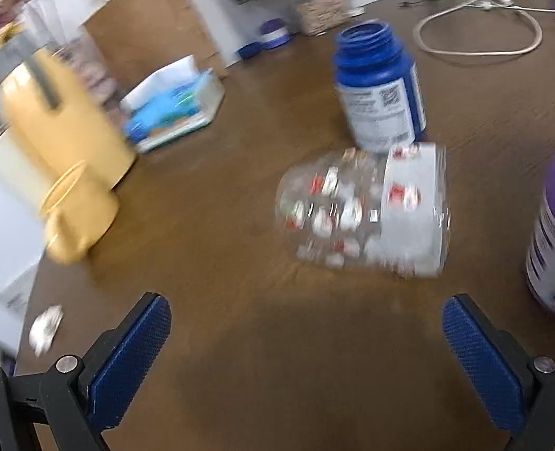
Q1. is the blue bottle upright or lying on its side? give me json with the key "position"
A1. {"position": "upright"}

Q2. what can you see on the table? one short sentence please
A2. there's a yellow jug, a blue and white packet, a blue bottle, a clear pack with red and white bits in it, a purple container and a pale cord.

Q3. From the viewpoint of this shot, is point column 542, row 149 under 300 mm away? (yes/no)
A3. yes

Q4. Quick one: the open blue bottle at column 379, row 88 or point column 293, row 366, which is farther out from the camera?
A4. open blue bottle at column 379, row 88

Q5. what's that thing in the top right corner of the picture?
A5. a pale looped cord

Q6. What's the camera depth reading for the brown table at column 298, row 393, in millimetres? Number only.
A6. 165

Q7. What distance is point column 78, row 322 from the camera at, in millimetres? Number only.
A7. 286

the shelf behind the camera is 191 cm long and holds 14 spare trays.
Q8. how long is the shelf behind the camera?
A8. 191 cm

